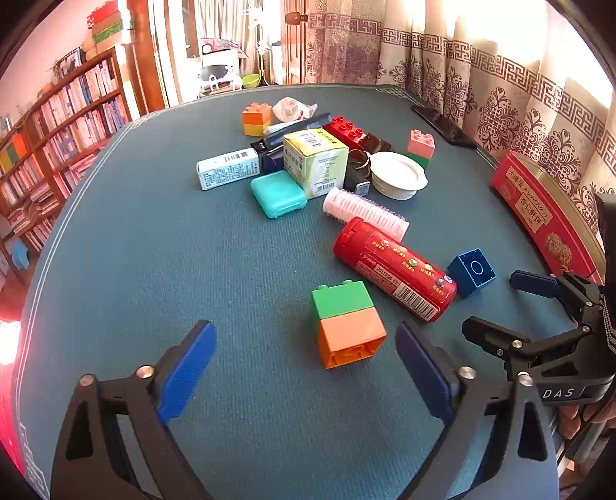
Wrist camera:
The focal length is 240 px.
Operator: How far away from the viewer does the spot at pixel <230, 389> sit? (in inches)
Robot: 4.9 in
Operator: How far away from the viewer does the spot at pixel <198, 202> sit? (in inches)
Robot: 8.7 in
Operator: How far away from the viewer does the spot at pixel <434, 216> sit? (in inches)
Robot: 8.4 in
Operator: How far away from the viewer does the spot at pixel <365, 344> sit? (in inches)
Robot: 4.8 in
